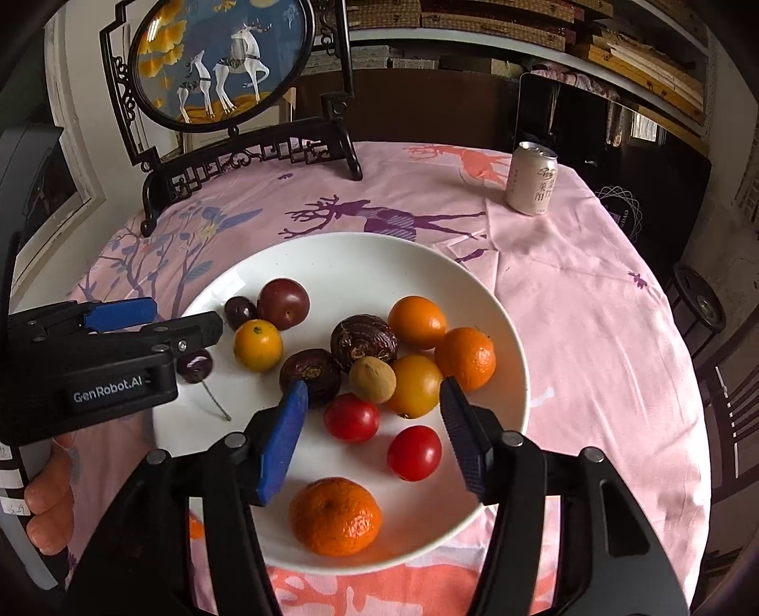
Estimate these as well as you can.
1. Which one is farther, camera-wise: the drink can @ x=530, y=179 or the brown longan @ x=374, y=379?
The drink can is the more distant one.
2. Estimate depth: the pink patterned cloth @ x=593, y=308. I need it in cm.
22.4 centimetres, roughly.
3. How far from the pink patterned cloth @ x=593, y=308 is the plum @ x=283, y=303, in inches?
Straight line: 10.9 inches.
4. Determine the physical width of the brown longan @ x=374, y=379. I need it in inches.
My estimate is 1.0 inches.
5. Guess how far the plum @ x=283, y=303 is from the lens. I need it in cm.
Estimated at 20.3 centimetres.
